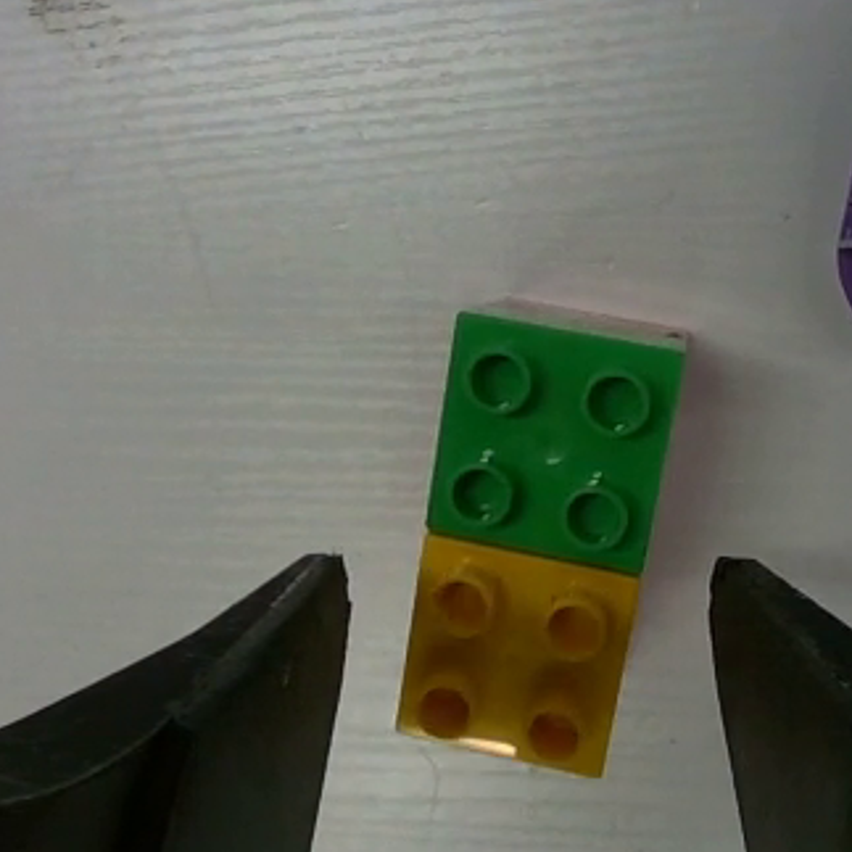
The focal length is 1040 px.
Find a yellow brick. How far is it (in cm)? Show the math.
Pixel: (518, 637)
Edge pixels: (413, 635), (620, 678)
Apparent span = √((620 - 413)² + (678 - 635)²) = 211 px
Real span ≈ 3.0 cm
Depth = focal length × real span / apparent span = 1040 × 3.0 / 211 = 14.8 cm
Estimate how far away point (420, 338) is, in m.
0.181
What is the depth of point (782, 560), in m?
0.177
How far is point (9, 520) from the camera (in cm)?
20.0
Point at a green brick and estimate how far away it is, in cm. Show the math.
Pixel: (560, 399)
Edge pixels: (443, 410), (666, 455)
Apparent span = √((666 - 443)² + (455 - 410)²) = 227 px
Real span ≈ 3.1 cm
Depth = focal length × real span / apparent span = 1040 × 3.1 / 227 = 14.2 cm
